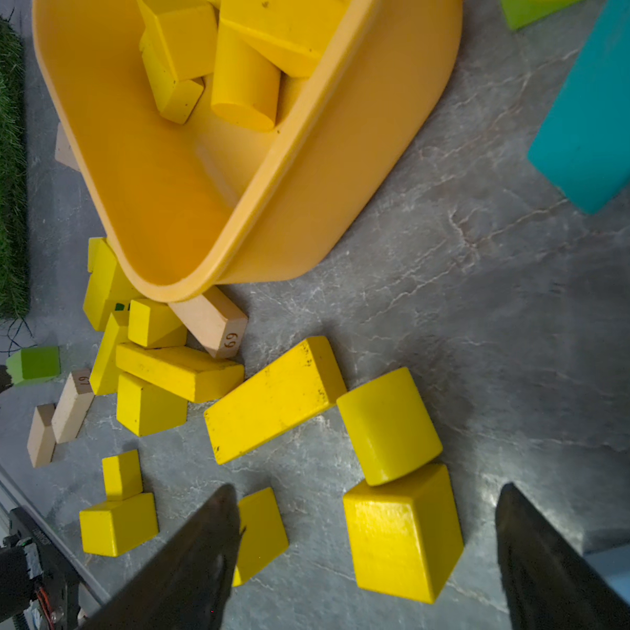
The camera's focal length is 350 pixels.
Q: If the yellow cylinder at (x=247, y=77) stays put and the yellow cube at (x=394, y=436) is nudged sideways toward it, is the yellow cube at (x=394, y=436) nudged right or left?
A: left
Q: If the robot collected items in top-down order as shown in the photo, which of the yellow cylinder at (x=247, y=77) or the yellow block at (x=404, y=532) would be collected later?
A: the yellow block
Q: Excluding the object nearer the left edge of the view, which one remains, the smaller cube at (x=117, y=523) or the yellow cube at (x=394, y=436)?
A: the yellow cube
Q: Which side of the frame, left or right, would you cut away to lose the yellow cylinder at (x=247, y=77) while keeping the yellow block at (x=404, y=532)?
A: left
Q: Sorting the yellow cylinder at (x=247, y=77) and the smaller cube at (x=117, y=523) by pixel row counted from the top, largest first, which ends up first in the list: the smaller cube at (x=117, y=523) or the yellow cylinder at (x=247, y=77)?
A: the smaller cube
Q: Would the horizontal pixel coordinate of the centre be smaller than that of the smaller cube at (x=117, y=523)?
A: no
